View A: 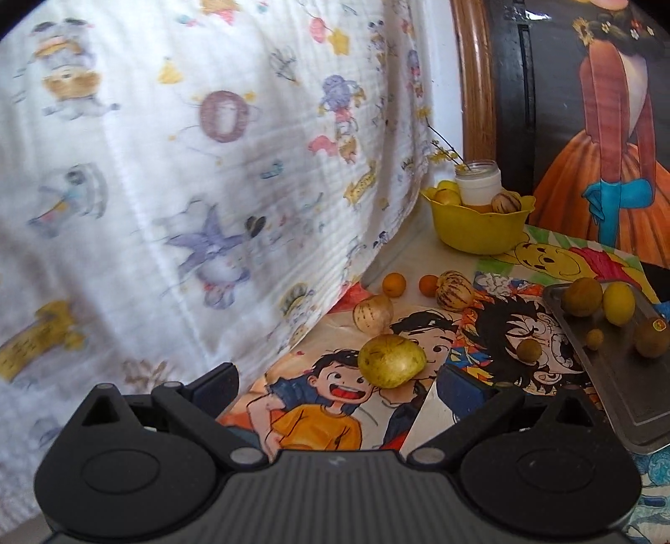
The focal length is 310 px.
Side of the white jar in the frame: right.
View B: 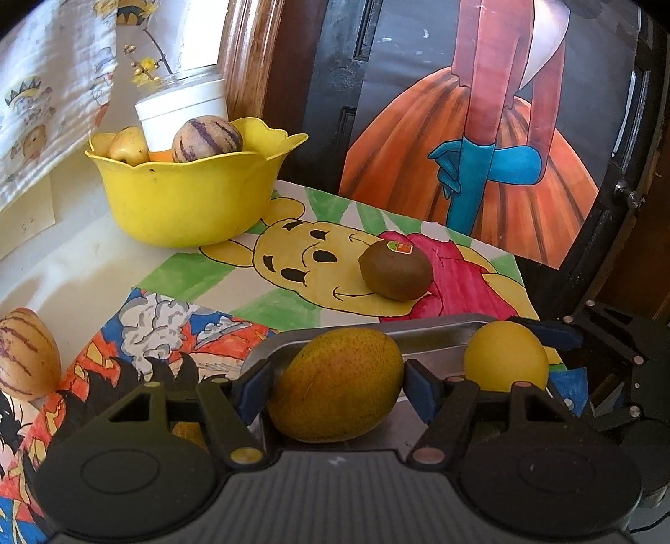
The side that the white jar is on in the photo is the left.
